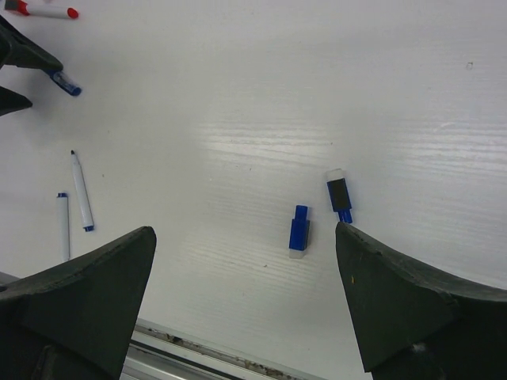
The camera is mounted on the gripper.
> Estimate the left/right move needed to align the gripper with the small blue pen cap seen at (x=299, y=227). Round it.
It comes to 4 centimetres right.
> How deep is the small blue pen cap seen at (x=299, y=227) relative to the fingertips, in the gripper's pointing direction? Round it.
The small blue pen cap seen at (x=299, y=227) is 5 centimetres ahead.
